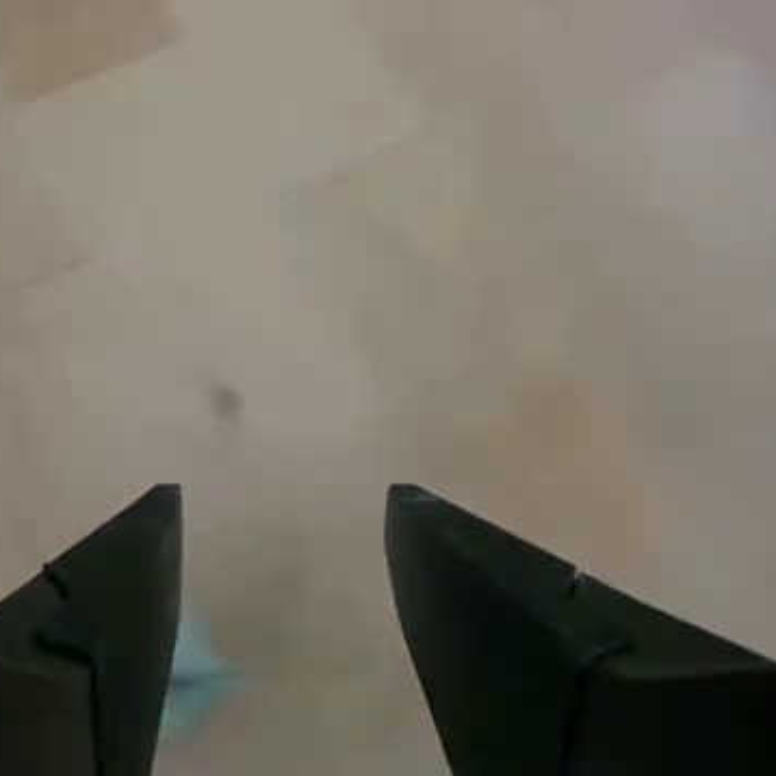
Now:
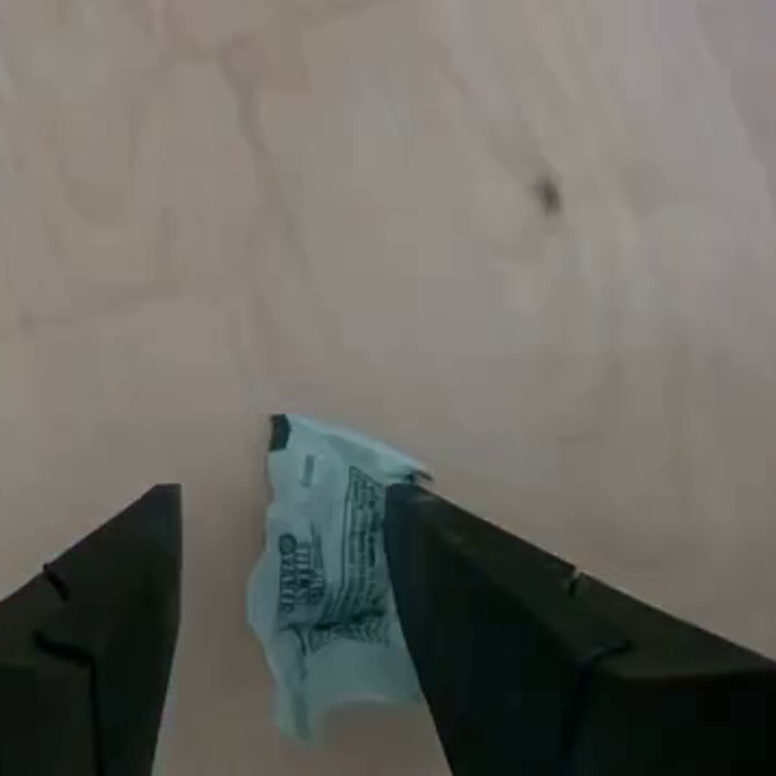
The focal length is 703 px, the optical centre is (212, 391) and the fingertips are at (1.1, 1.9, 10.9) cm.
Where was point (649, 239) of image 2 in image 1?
[298, 418]
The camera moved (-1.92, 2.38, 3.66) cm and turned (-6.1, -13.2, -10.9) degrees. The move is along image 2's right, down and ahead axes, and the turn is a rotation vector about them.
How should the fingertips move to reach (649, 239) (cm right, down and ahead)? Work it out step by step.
In image 1: (298, 418)
Lens distortion: small
With the camera's turn undone = (298, 418) rotated by (6.1, 13.2, 10.9) degrees = (470, 375)
Disparity in x = 470 - 649 = -179 px
Pixels from centre = 470 - 212 = 258 px
Depth = (focal length * move right - pixels from centre * move ahead) / disparity = (703 * (-1.92) - 258 * 3.66) / (-179) = (-1349.76 - 944.28) / (-179) = -2294.04 / (-179) = 12.8 cm
Right of the camera = (x - centre x) * depth / focal length = (649 - 212) * 12.8 / 703 = 8.0 cm
Down from the camera = (y - centre y) * depth / focal length = (239 - 391) * 12.8 / 703 = -2.8 cm
From the fingertips = (right, down, depth) - fingertips = (8.0, -2.8, 12.8) - (1.1, 1.9, 10.9) = (6.9, -4.7, 1.9) cm
Would closing now pinch that exact spot? no
